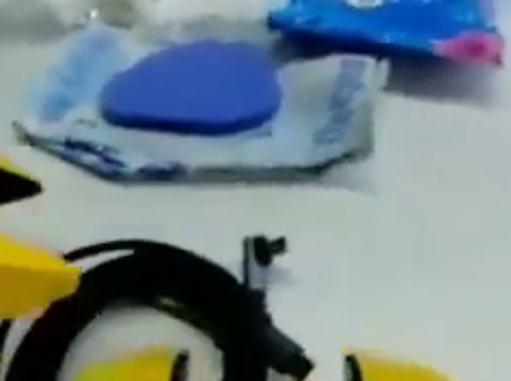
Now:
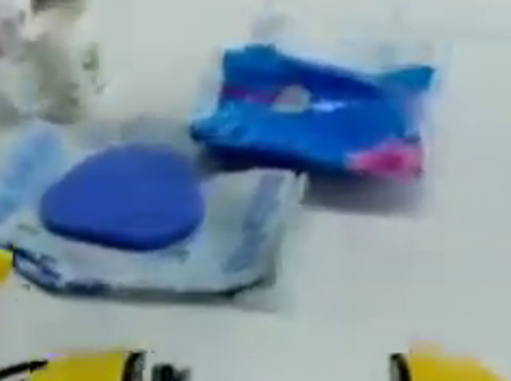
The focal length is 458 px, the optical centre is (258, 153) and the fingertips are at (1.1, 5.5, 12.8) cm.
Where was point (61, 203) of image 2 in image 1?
[124, 95]
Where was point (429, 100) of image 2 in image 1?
[500, 3]
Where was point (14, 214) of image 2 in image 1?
[71, 110]
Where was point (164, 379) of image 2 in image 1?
[260, 248]
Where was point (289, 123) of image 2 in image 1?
[365, 15]
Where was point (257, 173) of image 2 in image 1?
[336, 59]
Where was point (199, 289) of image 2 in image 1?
[286, 165]
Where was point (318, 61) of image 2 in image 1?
out of view
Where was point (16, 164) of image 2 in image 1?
[70, 64]
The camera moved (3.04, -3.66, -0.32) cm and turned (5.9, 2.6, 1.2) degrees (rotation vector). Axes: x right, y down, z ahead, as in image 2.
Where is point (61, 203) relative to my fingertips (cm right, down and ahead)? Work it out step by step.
Match in image 1: (124, 95)
Lens distortion: too large to triangulate
Depth ≈ 26.1 cm
Right of the camera ≈ -12.1 cm
Down from the camera ≈ 3.1 cm
From the fingertips = (right, down, depth) - fingertips = (-12.1, 3.1, 26.1) - (1.1, 5.5, 12.8) = (-13.2, -2.4, 13.3) cm
Is that point where the fingertips would close? no
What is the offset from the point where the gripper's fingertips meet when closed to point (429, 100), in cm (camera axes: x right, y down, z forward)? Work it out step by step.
Match in image 1: (500, 3)
Lens distortion: too large to triangulate
Depth ≈ 22.9 cm
Right of the camera ≈ 9.0 cm
Down from the camera ≈ -2.8 cm
From the fingertips = (right, down, depth) - fingertips = (9.0, -2.8, 22.9) - (1.1, 5.5, 12.8) = (7.9, -8.3, 10.1) cm
Is that point where the fingertips would close? no
